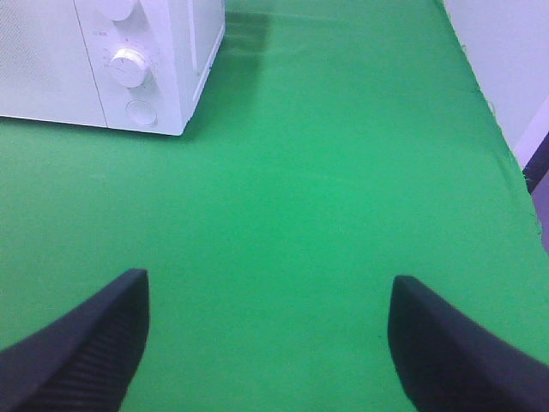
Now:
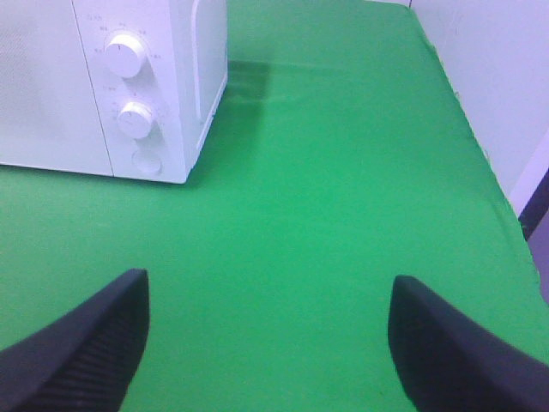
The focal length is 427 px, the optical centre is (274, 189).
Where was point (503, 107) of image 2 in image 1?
[511, 57]
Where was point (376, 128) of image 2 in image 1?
[379, 81]
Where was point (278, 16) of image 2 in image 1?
out of view
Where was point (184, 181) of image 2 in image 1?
[180, 133]
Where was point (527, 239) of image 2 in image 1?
[532, 192]
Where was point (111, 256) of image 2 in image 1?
[107, 207]
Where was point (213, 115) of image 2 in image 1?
[210, 67]
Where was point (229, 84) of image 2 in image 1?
[226, 36]
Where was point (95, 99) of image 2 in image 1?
[86, 44]
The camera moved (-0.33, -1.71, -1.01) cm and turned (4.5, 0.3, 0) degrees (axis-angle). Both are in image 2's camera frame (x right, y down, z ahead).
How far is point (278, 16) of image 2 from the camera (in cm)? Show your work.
In image 1: out of view, so can't triangulate
Estimated depth ≈ 101.2 cm
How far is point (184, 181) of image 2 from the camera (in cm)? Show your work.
In image 1: (180, 133)
Lens distortion: small
Corrected for the turn = (180, 133) rotated by (-4.5, -0.3, 0) degrees = (178, 167)
Parallax in y = 167 − 181 = -14 px
Pixels from centre = 167 − 189 = -22 px
Depth = (focal length × move down − pixels from centre × move ahead) ÷ parallax = (427 × (-1.71) − (-22) × (-1.01)) ÷ (-14) = (-730.17 − 22.22) ÷ (-14) = -752.39 ÷ (-14) = 53.7 cm
